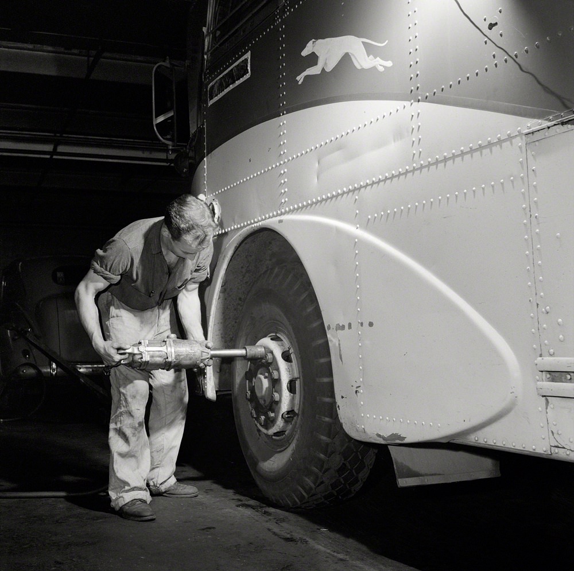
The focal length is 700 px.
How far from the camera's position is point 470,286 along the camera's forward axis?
220 centimetres

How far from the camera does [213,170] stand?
4070 mm

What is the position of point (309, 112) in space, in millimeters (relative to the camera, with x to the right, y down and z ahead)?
(96, -754, 3064)

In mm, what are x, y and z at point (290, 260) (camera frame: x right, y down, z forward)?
(16, -125, 3559)

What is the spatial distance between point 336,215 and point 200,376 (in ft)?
5.19

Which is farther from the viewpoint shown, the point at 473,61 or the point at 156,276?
the point at 156,276

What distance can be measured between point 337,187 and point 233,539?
1.58 metres

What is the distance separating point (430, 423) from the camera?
7.83 ft

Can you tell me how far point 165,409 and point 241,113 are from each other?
167 centimetres

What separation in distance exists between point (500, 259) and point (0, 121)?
12.0 m

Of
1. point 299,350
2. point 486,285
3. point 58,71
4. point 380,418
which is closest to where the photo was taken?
point 486,285

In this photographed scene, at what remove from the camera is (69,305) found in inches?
319

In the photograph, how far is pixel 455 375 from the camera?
2.27m

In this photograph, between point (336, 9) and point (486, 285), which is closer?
point (486, 285)

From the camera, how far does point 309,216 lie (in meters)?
3.03

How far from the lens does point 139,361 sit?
3395 millimetres

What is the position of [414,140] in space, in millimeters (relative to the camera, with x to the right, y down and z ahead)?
(444, -505, 2439)

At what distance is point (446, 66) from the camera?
7.50 ft

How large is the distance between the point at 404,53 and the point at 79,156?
37.0 feet

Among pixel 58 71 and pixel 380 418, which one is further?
pixel 58 71

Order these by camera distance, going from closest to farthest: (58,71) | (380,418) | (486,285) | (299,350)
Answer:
(486,285)
(380,418)
(299,350)
(58,71)

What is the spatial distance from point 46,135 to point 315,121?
33.0ft

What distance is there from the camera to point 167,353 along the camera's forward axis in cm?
341
